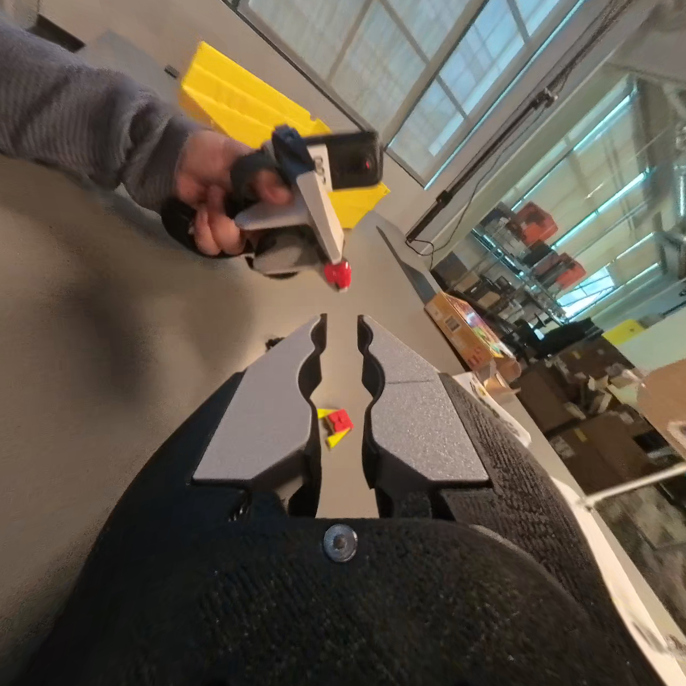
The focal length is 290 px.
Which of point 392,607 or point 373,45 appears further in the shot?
point 373,45

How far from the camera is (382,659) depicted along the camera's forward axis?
1.52 inches

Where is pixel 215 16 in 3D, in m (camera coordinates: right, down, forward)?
(-0.848, -2.182, 1.922)

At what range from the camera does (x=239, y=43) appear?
6.709 feet

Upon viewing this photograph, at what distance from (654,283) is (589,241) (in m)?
1.27

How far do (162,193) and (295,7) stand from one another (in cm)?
289.5

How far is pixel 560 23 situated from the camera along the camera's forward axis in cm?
254.9

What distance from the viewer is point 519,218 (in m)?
3.46

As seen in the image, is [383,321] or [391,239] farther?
[391,239]

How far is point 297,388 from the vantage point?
89mm

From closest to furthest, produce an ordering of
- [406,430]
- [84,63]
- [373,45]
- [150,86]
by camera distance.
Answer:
[406,430] < [84,63] < [150,86] < [373,45]

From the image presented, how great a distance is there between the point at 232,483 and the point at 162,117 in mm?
261

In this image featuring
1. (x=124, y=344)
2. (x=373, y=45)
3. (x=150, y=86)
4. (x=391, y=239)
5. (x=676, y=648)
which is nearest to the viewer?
(x=124, y=344)

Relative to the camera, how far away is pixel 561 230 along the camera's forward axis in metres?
4.60

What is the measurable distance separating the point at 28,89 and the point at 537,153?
13.089ft

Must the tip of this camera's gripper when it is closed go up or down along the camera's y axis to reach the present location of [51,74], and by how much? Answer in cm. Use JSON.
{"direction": "up", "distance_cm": 16.2}

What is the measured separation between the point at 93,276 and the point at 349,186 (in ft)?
0.72

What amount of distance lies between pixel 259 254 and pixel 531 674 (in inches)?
8.90

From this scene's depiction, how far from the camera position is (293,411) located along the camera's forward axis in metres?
0.08

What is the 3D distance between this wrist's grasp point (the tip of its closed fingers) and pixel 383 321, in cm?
26.9

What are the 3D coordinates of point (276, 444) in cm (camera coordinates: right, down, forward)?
(-1.7, 2.5, 7.2)

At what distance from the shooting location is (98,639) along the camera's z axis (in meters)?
0.04

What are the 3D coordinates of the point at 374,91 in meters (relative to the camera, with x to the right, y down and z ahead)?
(0.282, -2.221, 2.540)

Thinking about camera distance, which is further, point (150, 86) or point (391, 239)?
point (391, 239)

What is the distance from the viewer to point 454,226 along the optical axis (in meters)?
3.44

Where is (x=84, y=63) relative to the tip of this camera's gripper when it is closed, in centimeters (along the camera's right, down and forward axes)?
(-18.0, -18.2, 4.8)

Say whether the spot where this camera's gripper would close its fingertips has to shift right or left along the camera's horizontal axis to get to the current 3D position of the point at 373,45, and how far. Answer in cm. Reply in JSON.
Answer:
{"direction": "right", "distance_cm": 24.9}
